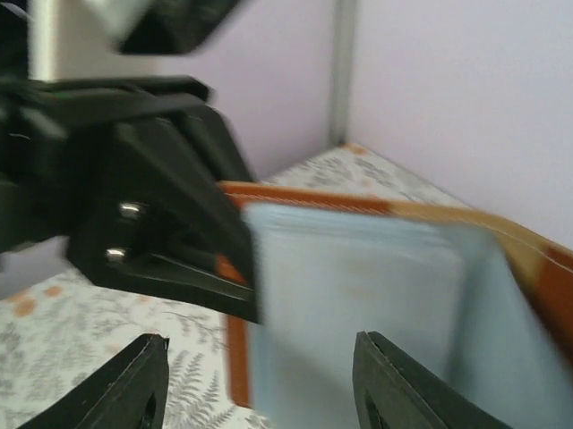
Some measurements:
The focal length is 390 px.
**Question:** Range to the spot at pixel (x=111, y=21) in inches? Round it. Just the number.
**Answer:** 4

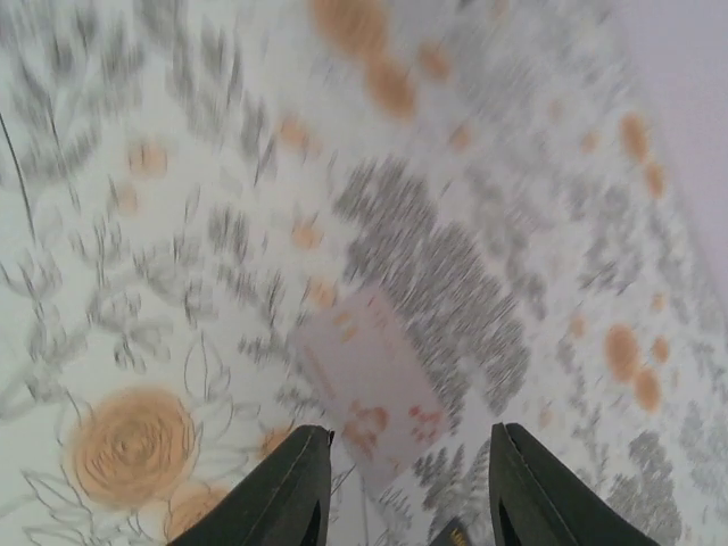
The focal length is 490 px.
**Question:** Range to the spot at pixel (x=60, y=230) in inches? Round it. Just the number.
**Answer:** 7

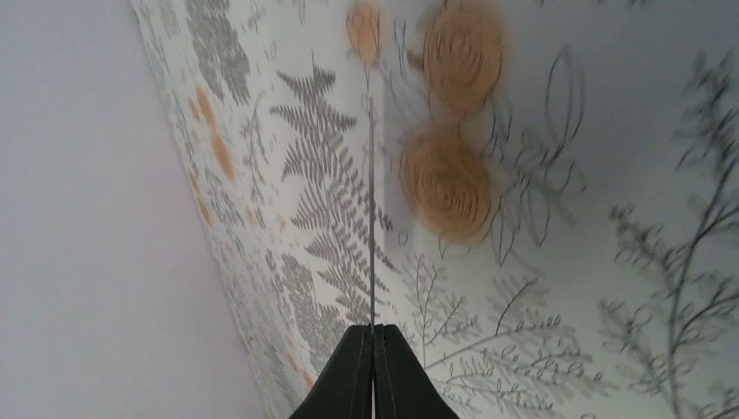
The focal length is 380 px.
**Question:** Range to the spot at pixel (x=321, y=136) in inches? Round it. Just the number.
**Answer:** 7

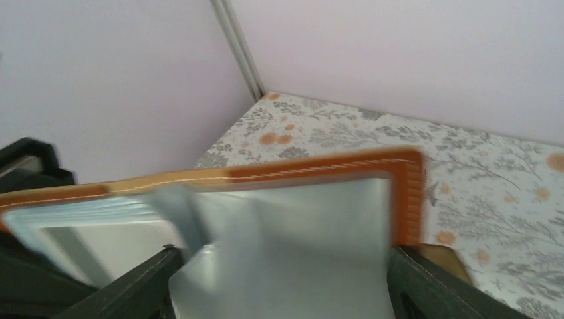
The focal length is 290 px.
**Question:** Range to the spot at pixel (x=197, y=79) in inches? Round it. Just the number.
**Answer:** 25

